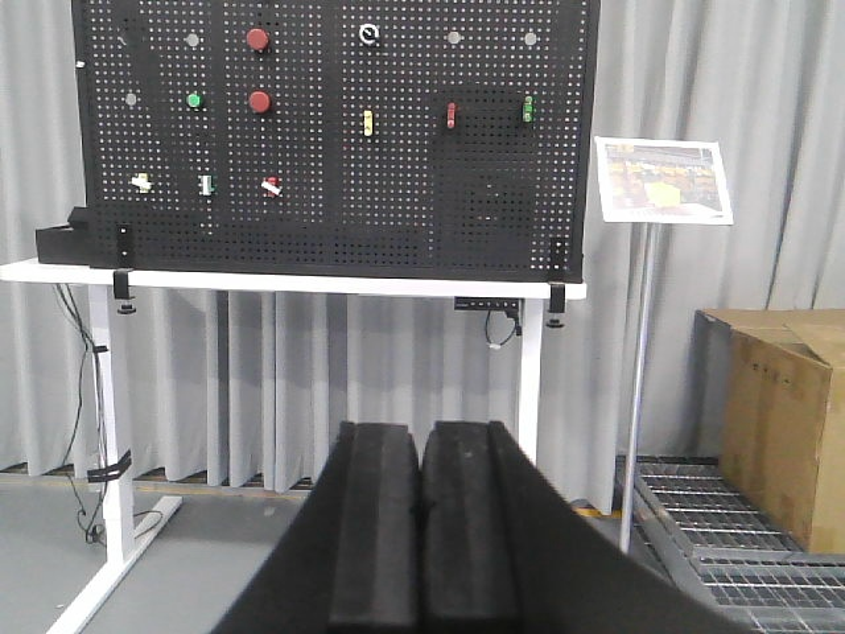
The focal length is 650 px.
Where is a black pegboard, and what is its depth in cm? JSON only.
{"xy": [330, 198], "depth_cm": 130.5}
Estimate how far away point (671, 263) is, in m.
2.109
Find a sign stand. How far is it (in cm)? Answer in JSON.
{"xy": [659, 181], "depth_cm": 150.1}
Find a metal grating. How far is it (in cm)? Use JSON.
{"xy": [740, 522], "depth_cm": 172.7}
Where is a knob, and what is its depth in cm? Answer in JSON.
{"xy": [370, 33], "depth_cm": 123.4}
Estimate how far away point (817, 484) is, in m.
1.494
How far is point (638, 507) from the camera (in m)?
1.855
